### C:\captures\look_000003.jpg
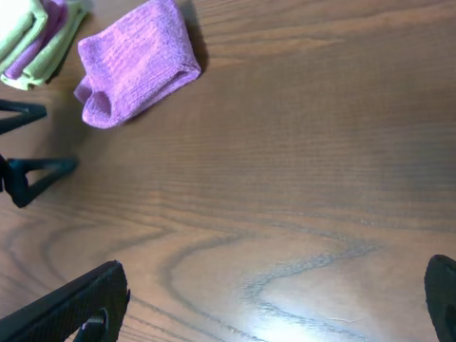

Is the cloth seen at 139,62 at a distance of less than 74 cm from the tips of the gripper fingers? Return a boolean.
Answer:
true
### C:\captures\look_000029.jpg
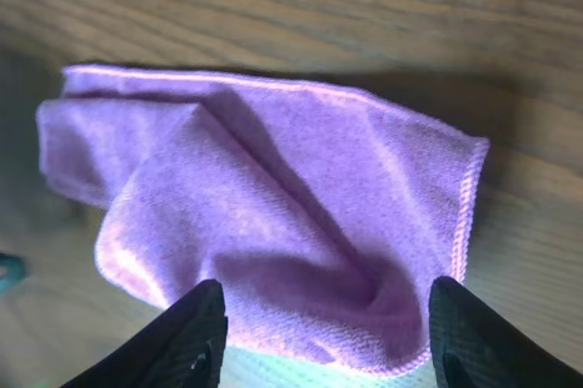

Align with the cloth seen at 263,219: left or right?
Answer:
left
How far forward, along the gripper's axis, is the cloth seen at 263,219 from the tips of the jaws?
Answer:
11.7 cm
